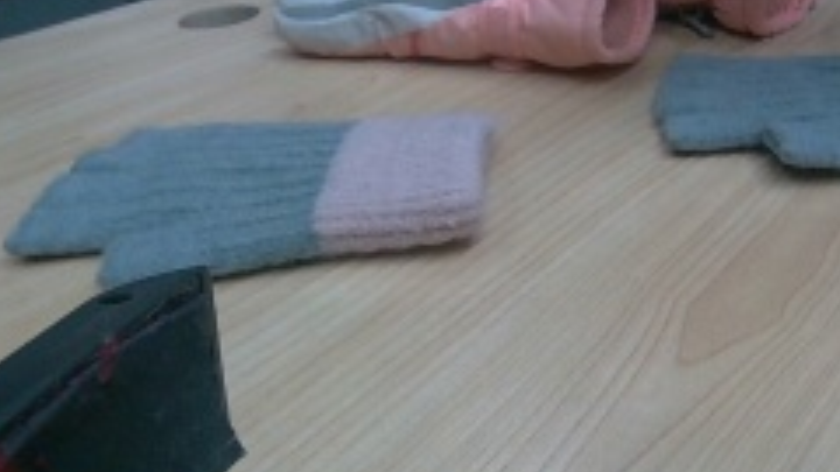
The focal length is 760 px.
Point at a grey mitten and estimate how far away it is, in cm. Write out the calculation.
Pixel: (232, 197)
Endpoints: (23, 217), (483, 175)
Apparent span = sqrt((483 - 23)**2 + (217 - 175)**2) = 462 px
Physical span ~ 15.7 cm
Distance = focal length * physical span / apparent span = 760 * 15.7 / 462 = 25.8 cm
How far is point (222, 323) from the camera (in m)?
0.216
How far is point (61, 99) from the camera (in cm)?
36.8
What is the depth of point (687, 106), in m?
0.298
